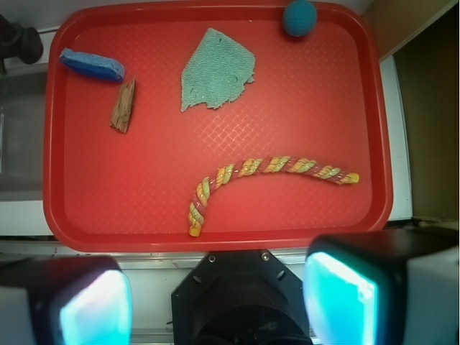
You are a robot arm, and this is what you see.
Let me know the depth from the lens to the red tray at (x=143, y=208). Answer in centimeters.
27.2 cm

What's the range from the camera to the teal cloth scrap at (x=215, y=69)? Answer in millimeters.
278 mm

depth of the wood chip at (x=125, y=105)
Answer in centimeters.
27.2 cm

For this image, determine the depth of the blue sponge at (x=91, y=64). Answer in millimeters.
260 mm

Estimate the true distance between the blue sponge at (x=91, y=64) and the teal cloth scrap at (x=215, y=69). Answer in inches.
5.6 in

